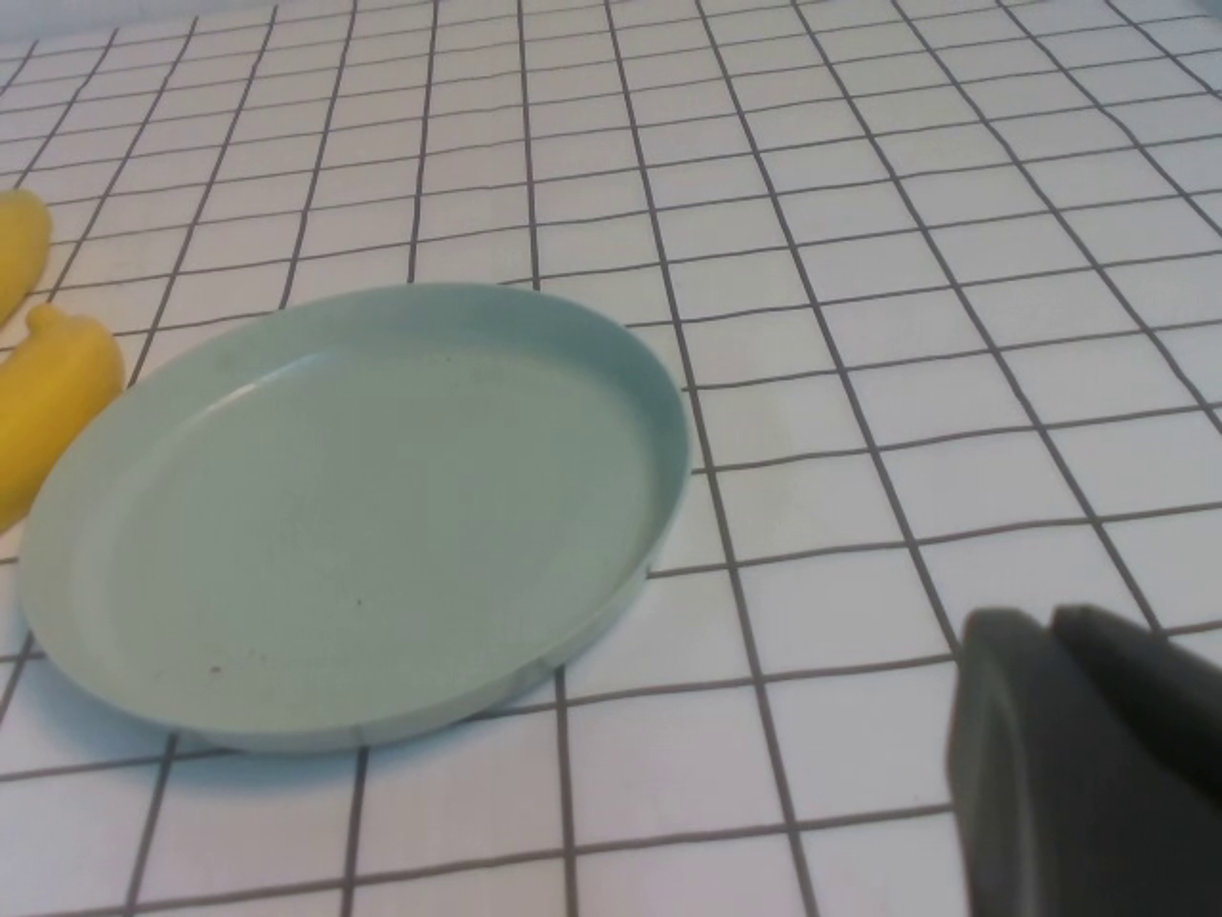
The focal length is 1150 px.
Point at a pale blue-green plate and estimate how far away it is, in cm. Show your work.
Position in the image: (350, 524)
Edges: (36, 634), (681, 406)
Size in the image = √((681 − 36)² + (634 − 406)²) = 684 px
Actual size ≈ 18.6 cm
Distance from the camera = focal length × actual size / size in the image = 1150 × 18.6 / 684 = 31.3 cm
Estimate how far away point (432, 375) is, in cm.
39.3
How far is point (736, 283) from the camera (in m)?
0.422
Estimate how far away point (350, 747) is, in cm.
28.0
